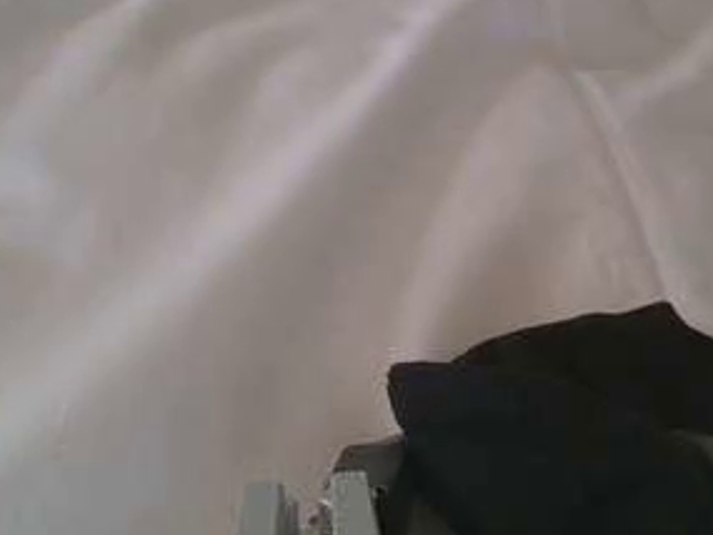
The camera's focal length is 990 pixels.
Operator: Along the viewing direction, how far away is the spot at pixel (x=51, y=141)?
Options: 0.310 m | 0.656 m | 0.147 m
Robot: 0.310 m
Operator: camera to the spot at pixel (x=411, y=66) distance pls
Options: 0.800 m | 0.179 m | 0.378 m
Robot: 0.378 m
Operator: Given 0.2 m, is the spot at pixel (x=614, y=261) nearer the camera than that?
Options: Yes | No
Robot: No
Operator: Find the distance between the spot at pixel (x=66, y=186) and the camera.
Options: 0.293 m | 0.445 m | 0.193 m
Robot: 0.293 m
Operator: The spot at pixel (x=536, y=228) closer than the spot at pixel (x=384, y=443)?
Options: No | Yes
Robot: No
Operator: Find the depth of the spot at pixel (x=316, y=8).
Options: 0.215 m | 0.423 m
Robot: 0.423 m
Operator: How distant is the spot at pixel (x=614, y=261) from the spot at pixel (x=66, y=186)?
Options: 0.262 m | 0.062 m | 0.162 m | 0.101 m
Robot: 0.162 m
